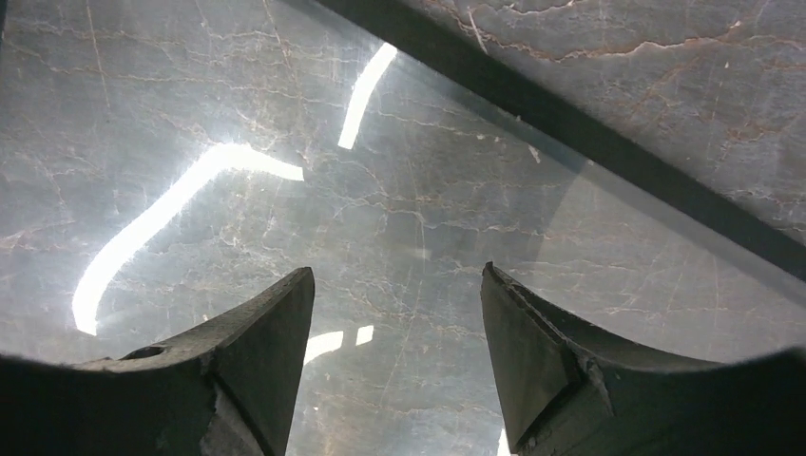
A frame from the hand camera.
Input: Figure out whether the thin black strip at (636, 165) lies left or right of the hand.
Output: right
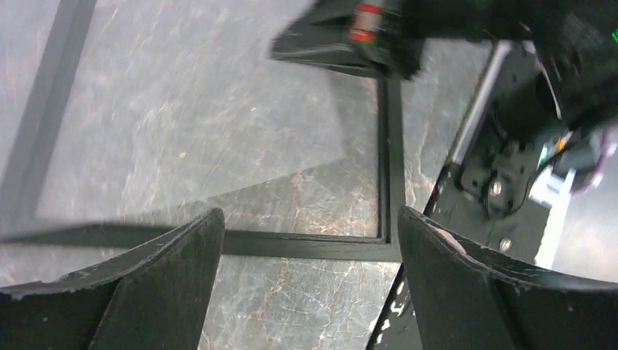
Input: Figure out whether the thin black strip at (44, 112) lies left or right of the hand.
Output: left
